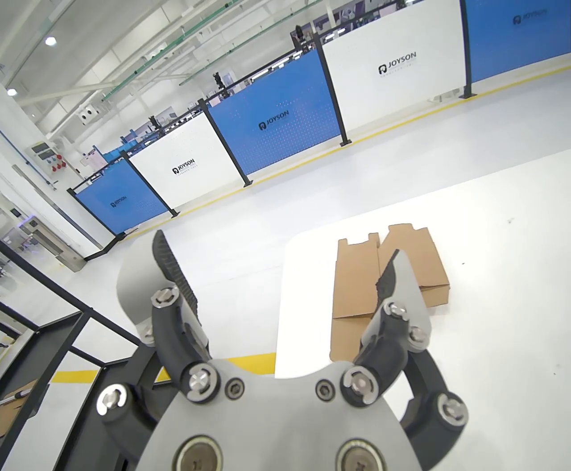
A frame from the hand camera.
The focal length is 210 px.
The vector from the carton at (357, 285) to the point at (178, 91) has a length of 5.26 meters.
The depth at the carton at (357, 285) is 0.33 meters.
The real-world distance between the point at (187, 157) and the point at (472, 72) is approximately 3.48 meters.
The point at (187, 157) sits 2.86 meters from the camera.
Measured point to point, the point at (149, 205) and the point at (128, 60) are 3.15 meters apart.
The point at (472, 72) lies at roughly 2.05 meters from the camera.
distance from the point at (87, 341) to the point at (73, 67) is roughly 4.85 meters
